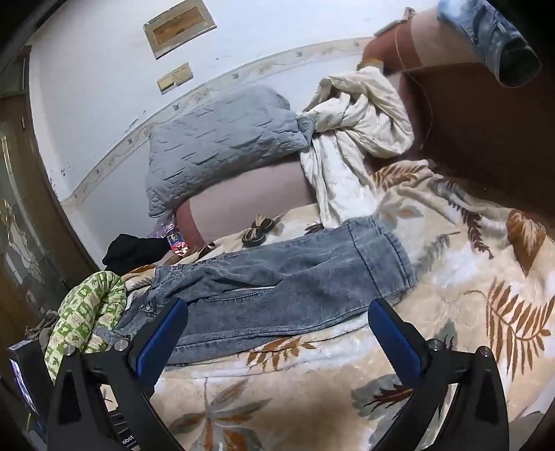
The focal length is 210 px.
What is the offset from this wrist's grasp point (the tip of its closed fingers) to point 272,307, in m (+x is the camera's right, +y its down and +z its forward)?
(-0.008, 0.075, 0.204)

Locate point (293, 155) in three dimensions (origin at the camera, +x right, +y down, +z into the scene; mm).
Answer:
(56, -269, 655)

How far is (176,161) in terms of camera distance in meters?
0.665

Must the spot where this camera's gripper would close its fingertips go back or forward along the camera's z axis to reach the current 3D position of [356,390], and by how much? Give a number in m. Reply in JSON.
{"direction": "forward", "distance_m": 0.058}

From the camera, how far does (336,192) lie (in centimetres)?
53.0

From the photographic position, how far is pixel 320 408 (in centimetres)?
18.5

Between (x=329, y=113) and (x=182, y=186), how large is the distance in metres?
0.545

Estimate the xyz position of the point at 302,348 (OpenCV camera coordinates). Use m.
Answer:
(0.035, 0.149, 0.260)

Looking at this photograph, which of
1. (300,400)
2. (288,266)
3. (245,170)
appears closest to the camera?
(300,400)

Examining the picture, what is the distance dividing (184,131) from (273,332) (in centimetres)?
77.1

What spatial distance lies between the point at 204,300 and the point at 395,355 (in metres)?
0.434

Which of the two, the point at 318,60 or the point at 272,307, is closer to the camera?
the point at 272,307

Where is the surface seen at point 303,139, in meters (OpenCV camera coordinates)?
(0.083, -0.306, 0.608)

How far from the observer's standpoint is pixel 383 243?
11.47 inches

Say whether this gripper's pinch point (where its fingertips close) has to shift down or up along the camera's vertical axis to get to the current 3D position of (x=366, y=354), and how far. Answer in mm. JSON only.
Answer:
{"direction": "down", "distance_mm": 107}

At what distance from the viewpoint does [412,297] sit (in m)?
0.257

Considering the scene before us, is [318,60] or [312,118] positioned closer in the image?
[312,118]

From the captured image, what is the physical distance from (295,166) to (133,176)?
839mm

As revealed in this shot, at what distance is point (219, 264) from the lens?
488mm

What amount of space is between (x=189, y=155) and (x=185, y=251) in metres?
0.352

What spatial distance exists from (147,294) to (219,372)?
393mm

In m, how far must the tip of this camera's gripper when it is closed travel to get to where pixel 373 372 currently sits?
0.179

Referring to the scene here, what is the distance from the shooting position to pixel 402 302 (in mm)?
260

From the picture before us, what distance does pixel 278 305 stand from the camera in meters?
0.332

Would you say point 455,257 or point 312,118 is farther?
point 312,118

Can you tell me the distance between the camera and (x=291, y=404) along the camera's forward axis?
0.201 m

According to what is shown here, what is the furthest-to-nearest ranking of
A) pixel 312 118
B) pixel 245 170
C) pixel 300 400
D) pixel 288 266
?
pixel 245 170
pixel 312 118
pixel 288 266
pixel 300 400
